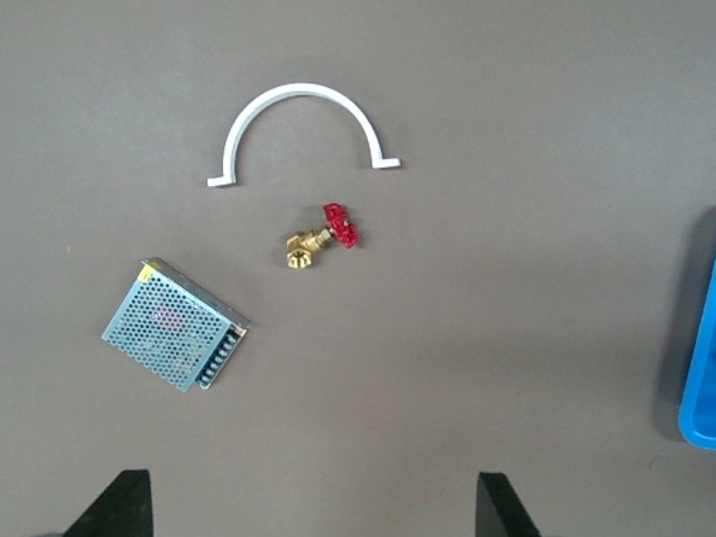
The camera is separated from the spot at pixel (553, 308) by 0.604 metres.
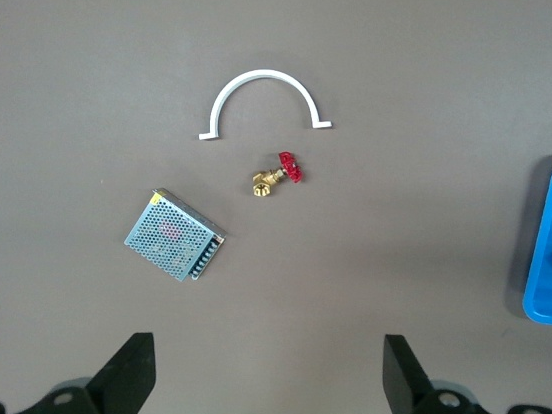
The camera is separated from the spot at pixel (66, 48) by 0.612 metres.
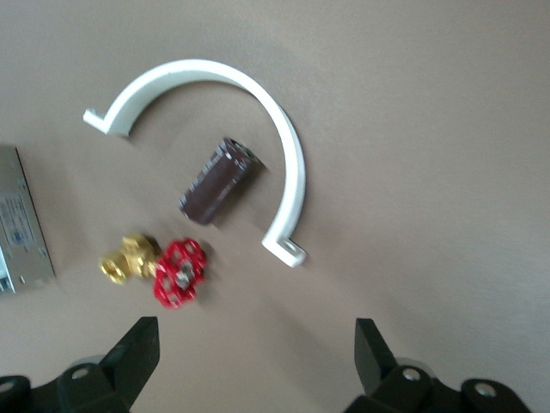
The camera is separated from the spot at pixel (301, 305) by 0.254 metres.
